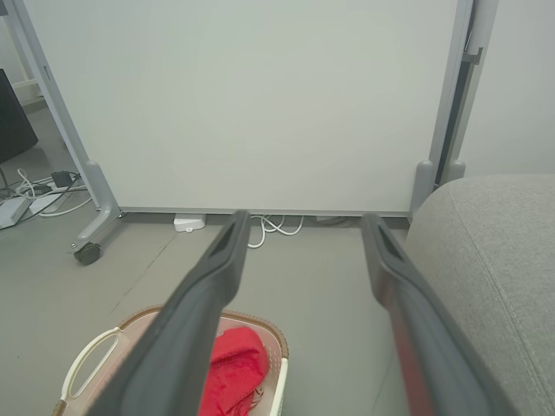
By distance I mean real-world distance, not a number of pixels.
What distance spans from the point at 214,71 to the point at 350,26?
0.324m

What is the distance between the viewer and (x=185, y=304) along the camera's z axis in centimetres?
7.3

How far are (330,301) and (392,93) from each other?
50.9cm

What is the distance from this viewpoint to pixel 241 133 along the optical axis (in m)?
0.750

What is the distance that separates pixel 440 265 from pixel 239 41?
1.986 ft

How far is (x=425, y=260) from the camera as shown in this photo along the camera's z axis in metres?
0.379

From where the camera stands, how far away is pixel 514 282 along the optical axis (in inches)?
9.47

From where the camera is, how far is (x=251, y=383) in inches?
17.21

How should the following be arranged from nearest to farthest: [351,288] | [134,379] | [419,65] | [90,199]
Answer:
[134,379]
[419,65]
[351,288]
[90,199]

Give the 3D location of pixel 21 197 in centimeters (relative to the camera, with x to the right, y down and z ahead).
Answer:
(-104.4, -4.4, 122.8)

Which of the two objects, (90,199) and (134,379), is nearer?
(134,379)

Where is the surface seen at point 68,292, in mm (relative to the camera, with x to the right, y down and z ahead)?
(-549, 223, 788)

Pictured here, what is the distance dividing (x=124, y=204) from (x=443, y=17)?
3.332ft

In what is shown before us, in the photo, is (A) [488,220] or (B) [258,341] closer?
(A) [488,220]

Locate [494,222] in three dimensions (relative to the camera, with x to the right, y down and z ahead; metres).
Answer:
(0.259, 0.017, 0.309)

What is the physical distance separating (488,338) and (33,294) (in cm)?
101.6

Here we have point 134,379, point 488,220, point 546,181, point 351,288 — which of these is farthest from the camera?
point 351,288

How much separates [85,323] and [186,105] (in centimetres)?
57.5

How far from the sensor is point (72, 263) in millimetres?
886

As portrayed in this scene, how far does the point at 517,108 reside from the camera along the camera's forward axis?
576mm

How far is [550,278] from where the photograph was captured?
22.6 centimetres

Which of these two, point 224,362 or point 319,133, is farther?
point 319,133

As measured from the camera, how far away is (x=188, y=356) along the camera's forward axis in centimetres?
6.5
